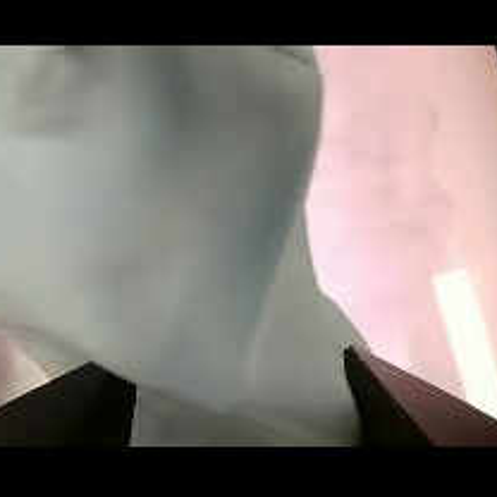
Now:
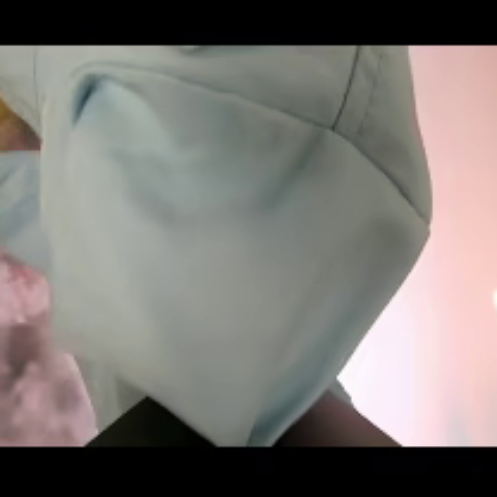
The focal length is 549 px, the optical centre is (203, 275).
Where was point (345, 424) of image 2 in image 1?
on the gripper
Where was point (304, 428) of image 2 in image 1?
on the gripper
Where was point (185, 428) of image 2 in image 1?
on the gripper
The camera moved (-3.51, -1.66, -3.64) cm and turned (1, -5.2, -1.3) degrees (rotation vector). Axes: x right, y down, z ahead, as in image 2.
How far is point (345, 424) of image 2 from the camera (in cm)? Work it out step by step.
In image 1: it moves with the camera, so can't triangulate
Estimated depth ≈ 11.1 cm
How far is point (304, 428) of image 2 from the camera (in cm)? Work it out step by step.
In image 1: it moves with the camera, so can't triangulate
Estimated depth ≈ 11.1 cm
